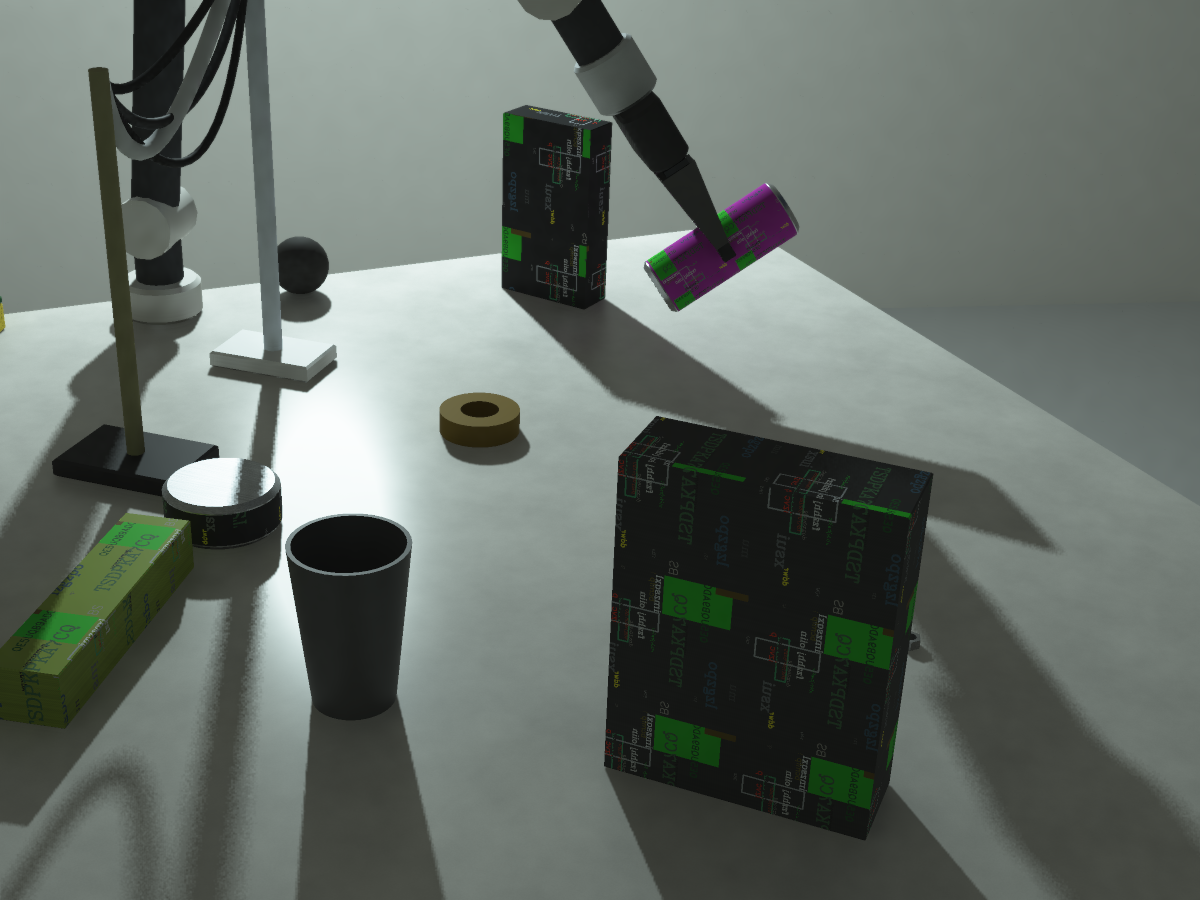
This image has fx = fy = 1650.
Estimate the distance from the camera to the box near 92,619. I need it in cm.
102.5

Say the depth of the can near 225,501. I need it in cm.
117.5

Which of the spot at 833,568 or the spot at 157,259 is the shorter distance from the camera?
spot at 833,568

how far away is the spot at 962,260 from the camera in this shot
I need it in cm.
422.2

